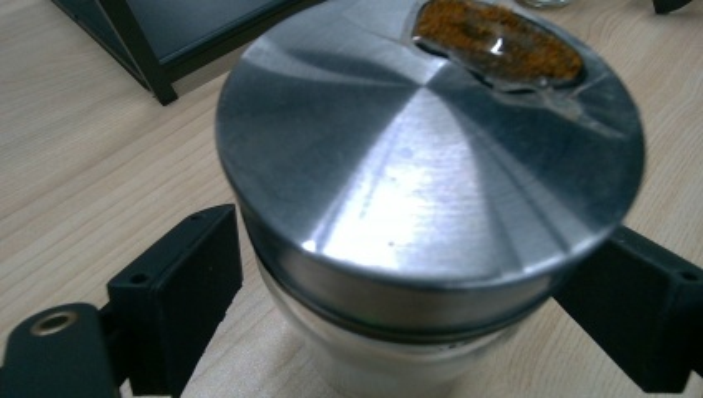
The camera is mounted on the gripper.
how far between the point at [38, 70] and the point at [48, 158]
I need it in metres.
0.082 m
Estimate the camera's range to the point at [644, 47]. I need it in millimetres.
233 mm
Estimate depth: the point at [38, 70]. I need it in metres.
0.217 m
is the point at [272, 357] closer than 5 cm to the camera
no
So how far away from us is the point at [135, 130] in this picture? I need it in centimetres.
18.8 cm
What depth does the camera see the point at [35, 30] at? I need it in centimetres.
24.4 cm
